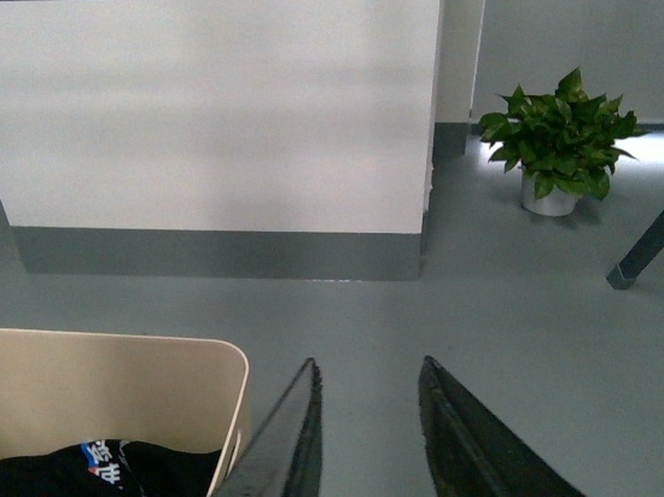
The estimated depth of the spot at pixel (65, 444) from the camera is 63.1cm.
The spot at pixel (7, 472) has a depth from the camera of 57.0cm.
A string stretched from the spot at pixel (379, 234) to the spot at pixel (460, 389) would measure 93.0cm.
